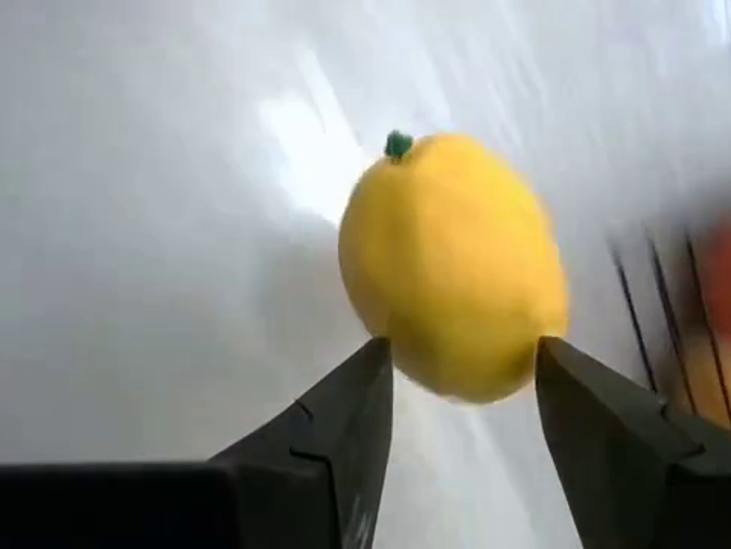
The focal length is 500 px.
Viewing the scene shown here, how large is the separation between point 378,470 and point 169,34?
0.18m

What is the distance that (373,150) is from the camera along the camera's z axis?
213 millimetres

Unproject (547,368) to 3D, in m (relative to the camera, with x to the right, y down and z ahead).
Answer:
(0.036, 0.019, 0.095)

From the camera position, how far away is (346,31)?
20.7 centimetres

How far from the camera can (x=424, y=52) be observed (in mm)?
215

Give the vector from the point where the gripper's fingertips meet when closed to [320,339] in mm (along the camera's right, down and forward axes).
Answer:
(-41, 8, 105)

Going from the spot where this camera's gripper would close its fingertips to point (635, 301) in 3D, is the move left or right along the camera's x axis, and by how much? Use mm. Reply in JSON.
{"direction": "right", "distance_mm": 121}

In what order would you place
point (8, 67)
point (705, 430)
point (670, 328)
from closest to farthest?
point (705, 430), point (8, 67), point (670, 328)

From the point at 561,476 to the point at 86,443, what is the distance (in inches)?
7.00

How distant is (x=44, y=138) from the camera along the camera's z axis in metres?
0.19

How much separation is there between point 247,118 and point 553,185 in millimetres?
143

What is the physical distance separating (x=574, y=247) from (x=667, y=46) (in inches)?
4.78

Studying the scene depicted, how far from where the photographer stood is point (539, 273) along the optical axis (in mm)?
105

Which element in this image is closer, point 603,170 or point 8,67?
point 8,67

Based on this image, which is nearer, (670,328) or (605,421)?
(605,421)

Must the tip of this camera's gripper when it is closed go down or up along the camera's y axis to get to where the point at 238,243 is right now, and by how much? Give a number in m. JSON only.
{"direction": "up", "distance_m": 0.032}

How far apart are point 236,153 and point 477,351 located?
5.44 inches

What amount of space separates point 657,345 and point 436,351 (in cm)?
20.8

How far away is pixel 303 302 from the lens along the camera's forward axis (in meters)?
0.21

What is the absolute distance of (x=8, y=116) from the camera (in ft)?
0.60

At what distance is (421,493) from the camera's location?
227 millimetres

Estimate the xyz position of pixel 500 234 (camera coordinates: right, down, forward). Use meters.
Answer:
(0.029, -0.009, 0.103)

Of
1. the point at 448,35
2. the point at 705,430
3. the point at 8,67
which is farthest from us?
the point at 448,35

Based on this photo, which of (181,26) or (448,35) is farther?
(448,35)

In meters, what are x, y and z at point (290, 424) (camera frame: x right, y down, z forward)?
(-0.010, 0.021, 0.069)

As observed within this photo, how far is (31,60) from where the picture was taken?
18.4 cm

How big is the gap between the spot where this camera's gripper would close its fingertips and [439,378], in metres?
0.007
